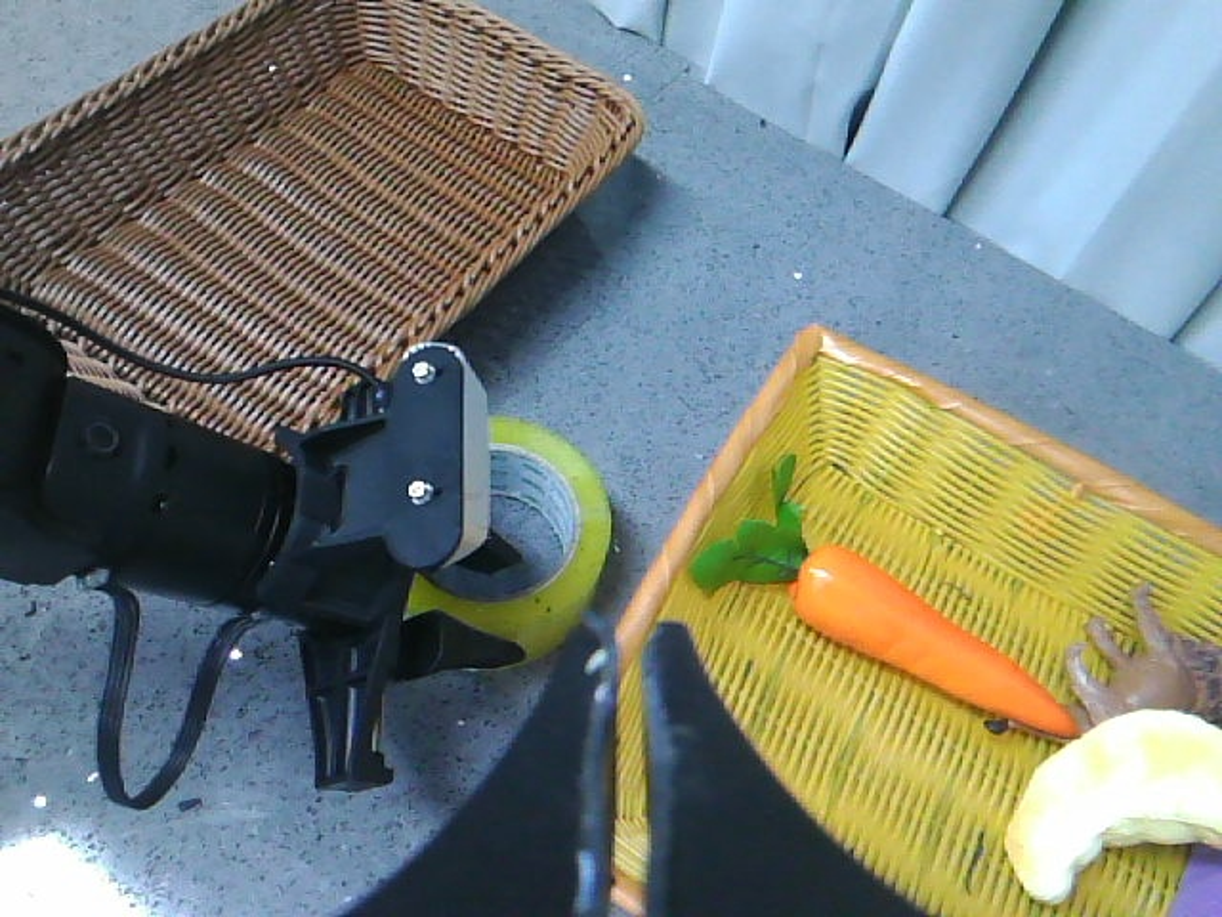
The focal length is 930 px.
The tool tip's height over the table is 312 mm.
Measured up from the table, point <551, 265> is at 0 mm.
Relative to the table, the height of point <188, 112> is 42 mm.
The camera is 428 mm above the table.
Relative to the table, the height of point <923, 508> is 16 mm.
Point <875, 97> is 60 mm above the table.
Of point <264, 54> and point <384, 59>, point <264, 54> is higher.
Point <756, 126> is 0 mm above the table.
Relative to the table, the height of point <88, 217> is 25 mm.
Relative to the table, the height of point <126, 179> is 30 mm.
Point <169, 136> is 37 mm above the table.
